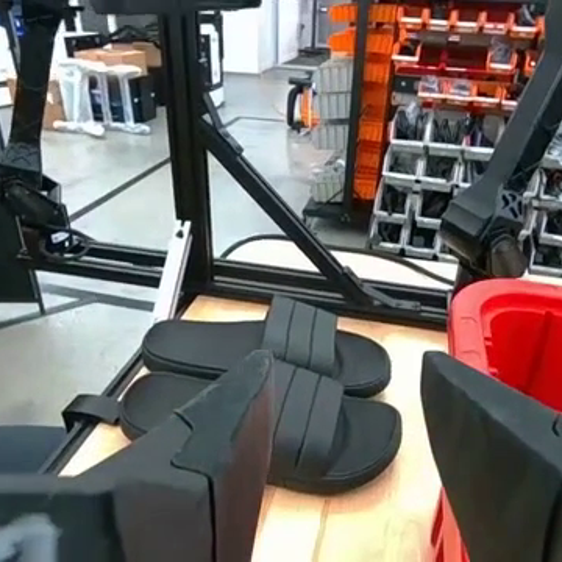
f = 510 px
Q1. To tow the black rubber slide sandal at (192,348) closer to the centre of the photo, which side of it should the rope be tied to, left or right?
A1. right

Q2. In a left-right mirrored copy of this photo, which side shows the black rubber slide sandal, left or right?
A2. right

